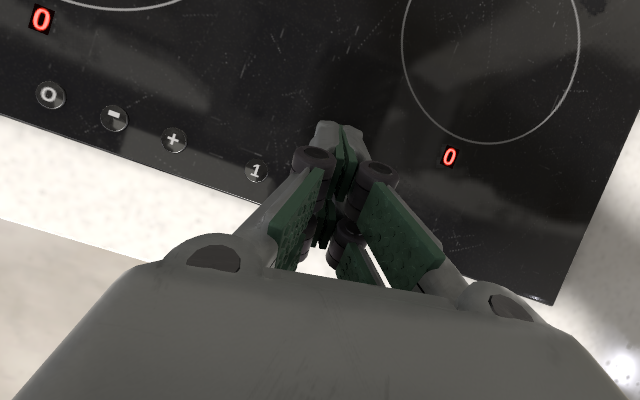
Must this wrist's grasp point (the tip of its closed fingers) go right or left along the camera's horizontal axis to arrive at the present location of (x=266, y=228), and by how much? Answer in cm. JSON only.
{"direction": "left", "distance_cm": 1.7}

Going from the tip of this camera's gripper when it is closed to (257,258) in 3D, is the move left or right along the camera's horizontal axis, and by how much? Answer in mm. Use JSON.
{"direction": "left", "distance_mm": 16}

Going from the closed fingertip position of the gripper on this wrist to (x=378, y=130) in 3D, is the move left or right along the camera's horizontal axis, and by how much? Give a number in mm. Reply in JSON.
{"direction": "right", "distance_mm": 40}

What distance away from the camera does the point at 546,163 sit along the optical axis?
7.76 inches

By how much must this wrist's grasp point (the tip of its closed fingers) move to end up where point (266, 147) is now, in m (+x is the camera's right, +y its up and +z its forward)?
(-0.044, 0.026, 0.044)

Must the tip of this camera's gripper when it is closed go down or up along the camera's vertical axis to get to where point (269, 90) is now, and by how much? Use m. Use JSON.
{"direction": "up", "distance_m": 0.067}

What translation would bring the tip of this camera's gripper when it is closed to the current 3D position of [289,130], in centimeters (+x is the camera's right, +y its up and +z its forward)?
(-2.7, 3.9, 4.5)

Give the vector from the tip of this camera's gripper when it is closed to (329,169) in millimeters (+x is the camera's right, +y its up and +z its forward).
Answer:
(-2, -2, -47)

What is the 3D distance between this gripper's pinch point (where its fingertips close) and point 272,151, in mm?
65

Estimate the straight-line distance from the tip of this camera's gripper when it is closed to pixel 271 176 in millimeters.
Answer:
62

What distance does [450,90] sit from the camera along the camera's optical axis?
18.3 centimetres

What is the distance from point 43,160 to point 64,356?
222 millimetres

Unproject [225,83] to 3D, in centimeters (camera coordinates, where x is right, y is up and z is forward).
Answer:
(-6.7, 8.2, 16.6)

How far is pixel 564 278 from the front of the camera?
0.688 ft

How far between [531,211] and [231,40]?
273 millimetres

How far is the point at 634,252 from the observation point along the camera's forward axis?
22.2cm

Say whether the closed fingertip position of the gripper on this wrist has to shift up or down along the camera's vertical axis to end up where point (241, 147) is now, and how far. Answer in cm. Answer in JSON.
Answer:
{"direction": "up", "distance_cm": 2.6}

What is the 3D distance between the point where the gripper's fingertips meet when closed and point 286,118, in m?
0.07

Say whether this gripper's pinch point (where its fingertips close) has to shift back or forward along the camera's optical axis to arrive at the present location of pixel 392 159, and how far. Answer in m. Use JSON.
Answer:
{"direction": "forward", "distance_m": 0.055}

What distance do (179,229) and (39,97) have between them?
0.395ft
